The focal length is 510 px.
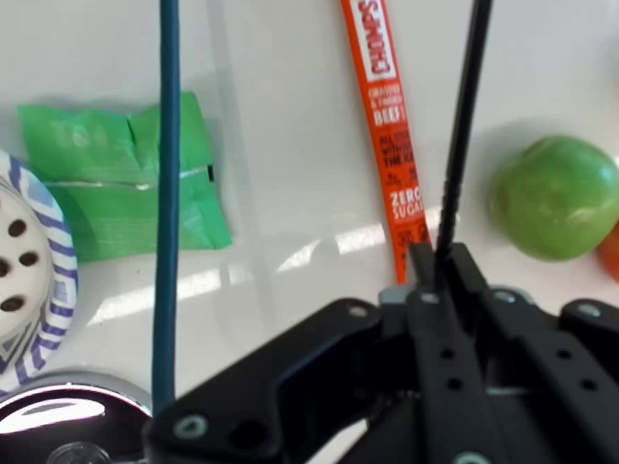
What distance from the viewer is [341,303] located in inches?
4.88

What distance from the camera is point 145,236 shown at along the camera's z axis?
0.934ft

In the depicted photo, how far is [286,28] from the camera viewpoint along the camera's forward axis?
292 mm

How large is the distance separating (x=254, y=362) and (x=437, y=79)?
0.248m

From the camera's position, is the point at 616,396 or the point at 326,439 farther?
the point at 326,439

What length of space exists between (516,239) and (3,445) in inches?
12.52

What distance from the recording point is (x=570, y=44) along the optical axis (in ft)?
1.004

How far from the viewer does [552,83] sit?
12.18 inches

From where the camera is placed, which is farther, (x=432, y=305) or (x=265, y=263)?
(x=265, y=263)

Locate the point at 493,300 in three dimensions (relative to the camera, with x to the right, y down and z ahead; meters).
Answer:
(0.047, 0.018, 0.127)

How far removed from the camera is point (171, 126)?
224 millimetres

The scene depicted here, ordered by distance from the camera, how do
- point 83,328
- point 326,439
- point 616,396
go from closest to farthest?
point 616,396, point 326,439, point 83,328

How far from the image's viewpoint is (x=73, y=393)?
0.304m

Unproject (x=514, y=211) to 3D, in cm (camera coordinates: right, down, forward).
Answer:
(11.5, -1.2, 27.7)

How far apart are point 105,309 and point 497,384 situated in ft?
0.828

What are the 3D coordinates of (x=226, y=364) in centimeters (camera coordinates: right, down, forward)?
(-5.2, 8.3, 32.2)

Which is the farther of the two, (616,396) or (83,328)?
(83,328)

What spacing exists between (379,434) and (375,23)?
0.824 ft

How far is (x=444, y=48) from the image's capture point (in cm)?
30.1

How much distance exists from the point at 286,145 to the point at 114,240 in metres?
0.111

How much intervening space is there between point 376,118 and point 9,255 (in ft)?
0.731

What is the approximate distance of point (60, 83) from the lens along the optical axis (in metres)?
0.287

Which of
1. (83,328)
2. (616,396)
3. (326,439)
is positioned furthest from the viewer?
(83,328)
